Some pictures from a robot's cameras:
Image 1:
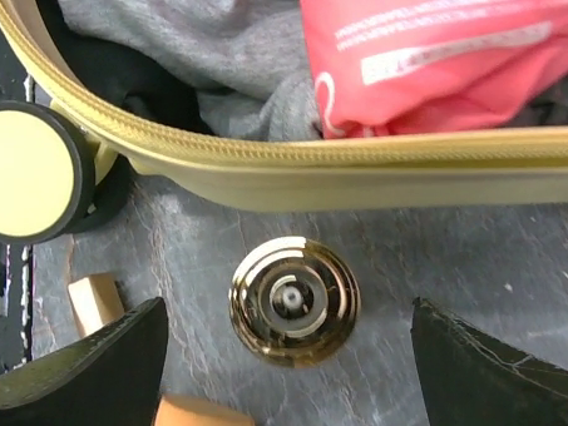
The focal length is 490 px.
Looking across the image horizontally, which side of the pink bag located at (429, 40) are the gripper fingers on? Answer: left
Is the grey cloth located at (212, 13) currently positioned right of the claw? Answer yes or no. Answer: no
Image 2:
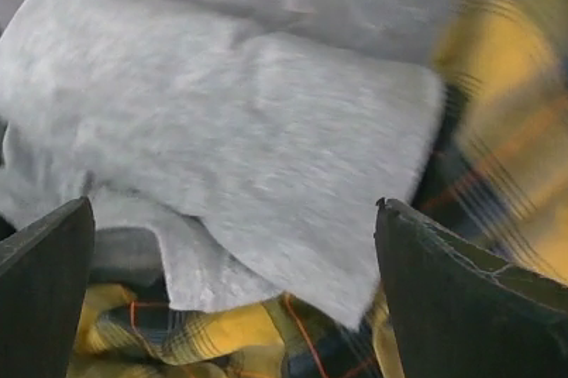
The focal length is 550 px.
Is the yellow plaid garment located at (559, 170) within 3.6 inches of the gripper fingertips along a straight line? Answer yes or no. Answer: no
